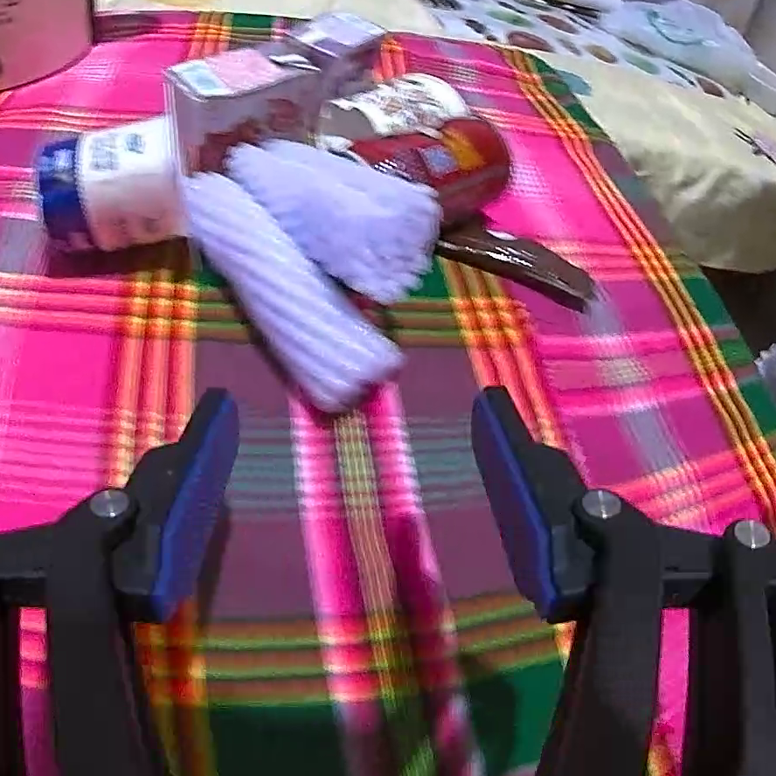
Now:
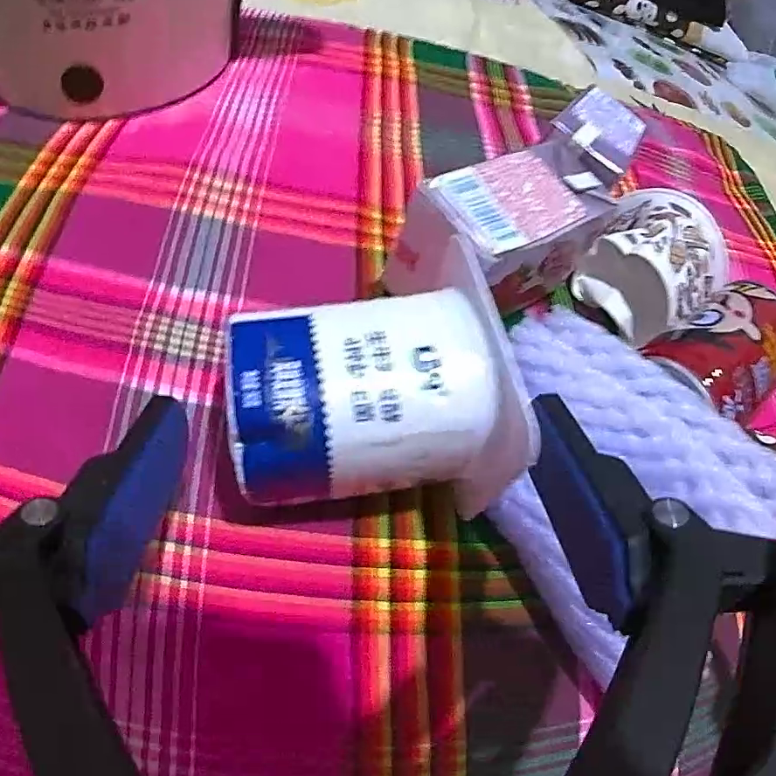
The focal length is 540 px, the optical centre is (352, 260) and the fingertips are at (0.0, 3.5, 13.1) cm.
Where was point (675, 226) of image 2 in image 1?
[396, 89]
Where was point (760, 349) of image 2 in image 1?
[437, 143]
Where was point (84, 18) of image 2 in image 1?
out of view
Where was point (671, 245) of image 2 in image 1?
[389, 101]
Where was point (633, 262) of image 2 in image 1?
[352, 115]
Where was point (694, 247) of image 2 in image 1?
[417, 103]
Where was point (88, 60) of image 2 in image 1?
out of view
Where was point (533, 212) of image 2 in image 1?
[239, 77]
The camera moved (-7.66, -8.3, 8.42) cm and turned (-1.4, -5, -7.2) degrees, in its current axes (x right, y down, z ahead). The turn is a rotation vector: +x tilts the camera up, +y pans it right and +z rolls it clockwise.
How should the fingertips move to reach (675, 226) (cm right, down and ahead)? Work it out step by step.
Same point in image 1: (396, 89)
Lens distortion: too large to triangulate
Estimated depth: about 20.5 cm
Right of the camera: about 14.1 cm
Down from the camera: about -1.5 cm
Offset = (right, down, depth) - fingertips = (14.1, -1.5, 20.5) - (0.0, 3.5, 13.1) = (14.1, -5.0, 7.4) cm
Between the fingers? no
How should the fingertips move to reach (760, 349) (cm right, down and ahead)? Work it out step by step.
Same point in image 1: (437, 143)
Lens distortion: too large to triangulate
Estimated depth: about 14.6 cm
Right of the camera: about 14.2 cm
Down from the camera: about 3.1 cm
Offset = (right, down, depth) - fingertips = (14.2, 3.1, 14.6) - (0.0, 3.5, 13.1) = (14.2, -0.4, 1.5) cm
Between the fingers? no
